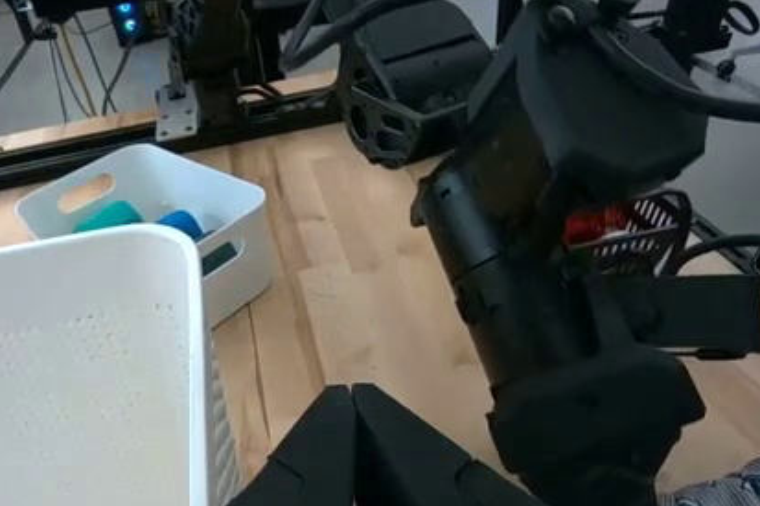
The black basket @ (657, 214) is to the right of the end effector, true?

Yes.

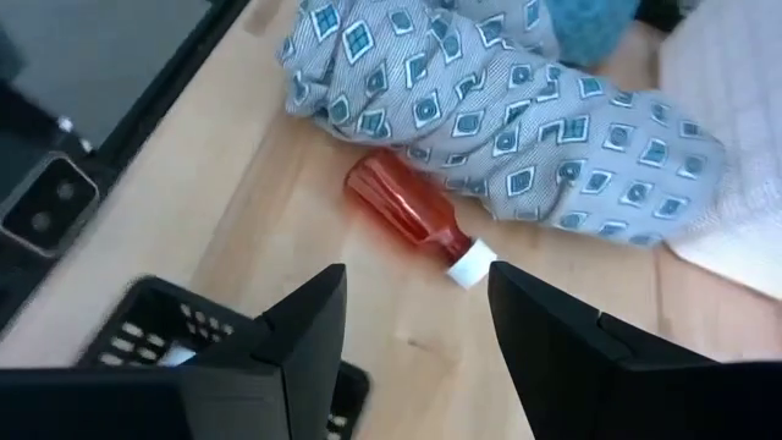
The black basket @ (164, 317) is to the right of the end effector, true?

No.

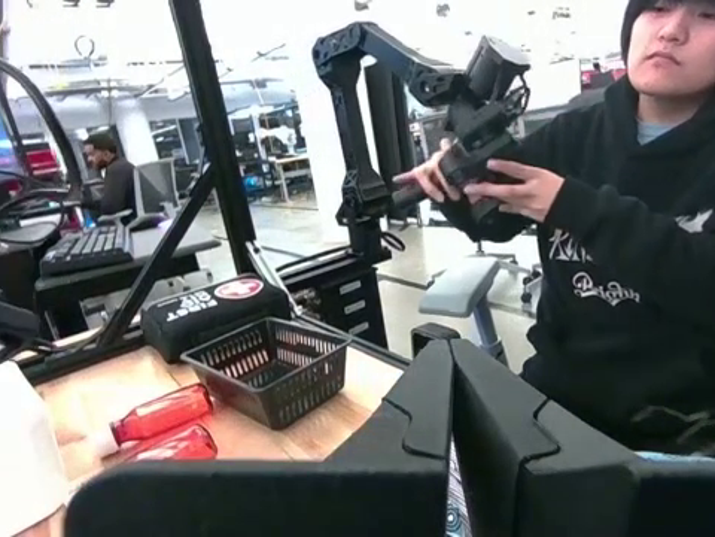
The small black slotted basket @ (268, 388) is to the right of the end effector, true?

No.

